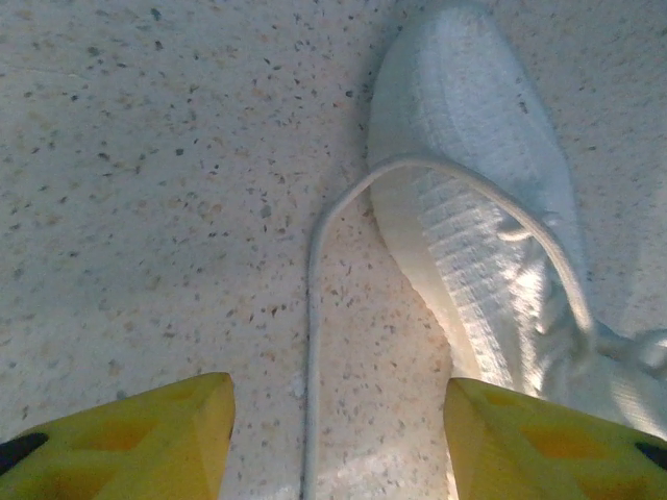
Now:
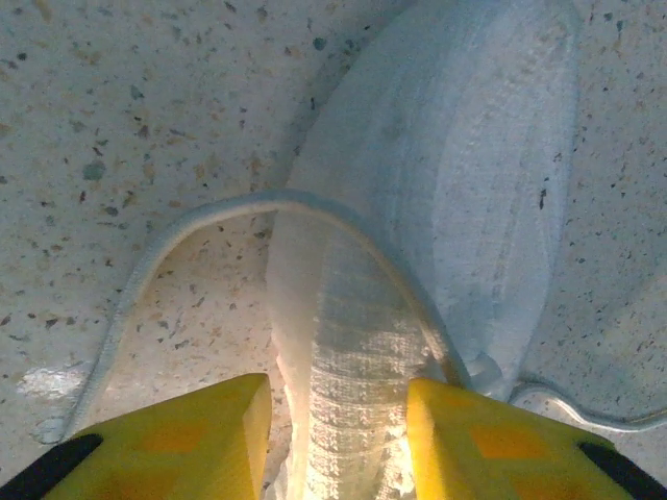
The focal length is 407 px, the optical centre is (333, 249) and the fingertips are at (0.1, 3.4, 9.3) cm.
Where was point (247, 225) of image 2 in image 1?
[356, 211]
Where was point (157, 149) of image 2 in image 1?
[292, 186]
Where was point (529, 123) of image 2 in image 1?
[489, 70]
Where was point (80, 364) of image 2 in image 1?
[298, 335]
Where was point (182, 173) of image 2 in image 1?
[310, 194]
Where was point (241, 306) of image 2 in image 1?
[374, 265]
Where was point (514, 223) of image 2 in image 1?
[516, 130]
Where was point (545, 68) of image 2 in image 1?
[478, 37]
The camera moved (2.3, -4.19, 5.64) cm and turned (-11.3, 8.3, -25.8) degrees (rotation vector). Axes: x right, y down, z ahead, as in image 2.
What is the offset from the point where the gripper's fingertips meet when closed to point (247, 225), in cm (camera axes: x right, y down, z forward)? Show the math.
Same point in image 1: (356, 211)
Lens distortion: small
With the camera's turn undone = (356, 211) rotated by (11.3, -8.3, 25.8) degrees = (332, 131)
Shift in y = 131 - 225 = -94 px
Pixels from centre = 131 - 249 = -118 px
Depth = (focal length × move down - pixels from centre × move ahead) / shift = (407 × (-4.19) - (-118) × 5.64) / (-94) = (-1705.33 - (-665.52)) / (-94) = -1039.81 / (-94) = 11.1 cm
Right of the camera = (x - centre x) × depth / focal length = (247 - 333) × 11.1 / 407 = -2.3 cm
Down from the camera = (y - centre y) × depth / focal length = (225 - 249) × 11.1 / 407 = -0.7 cm
Offset = (right, down, depth) - fingertips = (-2.3, -0.7, 11.1) - (0.1, 3.4, 9.3) = (-2.4, -4.1, 1.8) cm
Between the fingers? no
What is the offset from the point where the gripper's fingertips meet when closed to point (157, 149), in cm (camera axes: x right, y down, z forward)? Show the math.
Same point in image 1: (292, 186)
Lens distortion: small
With the camera's turn undone = (292, 186) rotated by (11.3, -8.3, 25.8) degrees = (282, 74)
Shift in x = 282 - 157 = 125 px
Pixels from centre = 282 - 333 = -51 px
Depth = (focal length × move right - pixels from centre × move ahead) / shift = (407 × 2.3 - (-51) × 5.64) / 125 = (936.1 - (-287.64)) / 125 = 1223.74 / 125 = 9.8 cm
Right of the camera = (x - centre x) × depth / focal length = (157 - 333) × 9.8 / 407 = -4.2 cm
Down from the camera = (y - centre y) × depth / focal length = (149 - 249) × 9.8 / 407 = -2.4 cm
Offset = (right, down, depth) - fingertips = (-4.2, -2.4, 9.8) - (0.1, 3.4, 9.3) = (-4.3, -5.8, 0.5) cm
Between the fingers? no
